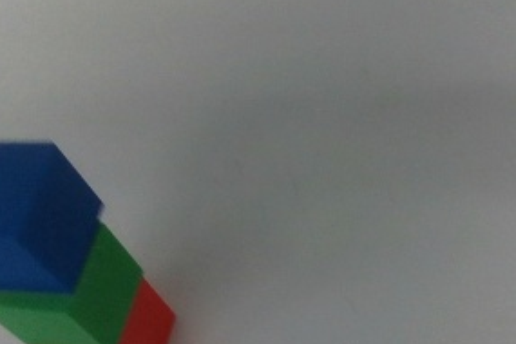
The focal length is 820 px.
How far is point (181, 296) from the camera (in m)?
0.488
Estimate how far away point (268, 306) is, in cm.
47.2
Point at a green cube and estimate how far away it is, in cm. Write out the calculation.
Pixel: (62, 323)
Endpoints: (20, 339), (140, 270)
Span in pixels = sqrt((140 - 20)**2 + (339 - 270)**2) = 138 px
Actual span ~ 6.8 cm
Distance from the camera = focal length * actual span / span in pixels = 820 * 6.8 / 138 = 40.4 cm
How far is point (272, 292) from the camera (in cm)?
47.7
